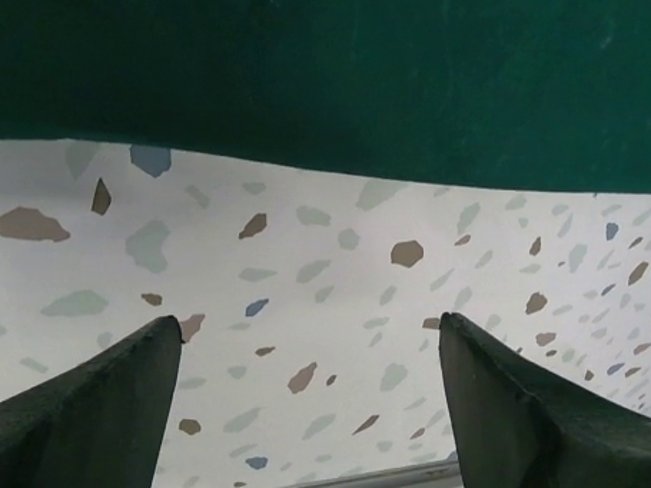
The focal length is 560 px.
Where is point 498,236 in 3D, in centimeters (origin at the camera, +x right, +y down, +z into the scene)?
(8.4, -0.4, 26.9)

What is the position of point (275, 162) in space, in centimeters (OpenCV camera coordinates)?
(-1.5, -2.5, 17.3)

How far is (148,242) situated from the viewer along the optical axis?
0.191 metres

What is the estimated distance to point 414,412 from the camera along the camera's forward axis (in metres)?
0.337

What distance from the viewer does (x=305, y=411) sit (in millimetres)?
289

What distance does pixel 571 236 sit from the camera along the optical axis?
296mm

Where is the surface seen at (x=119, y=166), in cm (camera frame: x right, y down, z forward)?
(-6.3, -2.4, 17.1)

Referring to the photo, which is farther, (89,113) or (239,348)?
(239,348)

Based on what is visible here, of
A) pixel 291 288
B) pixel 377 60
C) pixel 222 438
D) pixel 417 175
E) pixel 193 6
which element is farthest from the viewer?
pixel 222 438

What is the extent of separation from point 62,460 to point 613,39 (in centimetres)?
18.8

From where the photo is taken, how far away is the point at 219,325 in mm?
228

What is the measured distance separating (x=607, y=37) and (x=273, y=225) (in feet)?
0.424

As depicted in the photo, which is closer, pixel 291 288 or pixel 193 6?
pixel 193 6

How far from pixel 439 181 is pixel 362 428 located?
0.182 meters

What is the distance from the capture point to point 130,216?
0.598 feet

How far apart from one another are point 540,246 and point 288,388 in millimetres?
148

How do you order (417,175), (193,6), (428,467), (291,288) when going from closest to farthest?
(193,6) → (417,175) → (291,288) → (428,467)

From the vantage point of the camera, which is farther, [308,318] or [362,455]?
[362,455]

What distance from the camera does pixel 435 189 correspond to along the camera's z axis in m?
0.232

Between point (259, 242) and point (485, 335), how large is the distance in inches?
4.26

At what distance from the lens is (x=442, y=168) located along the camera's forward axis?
0.614 ft

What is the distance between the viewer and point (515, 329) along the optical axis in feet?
1.079
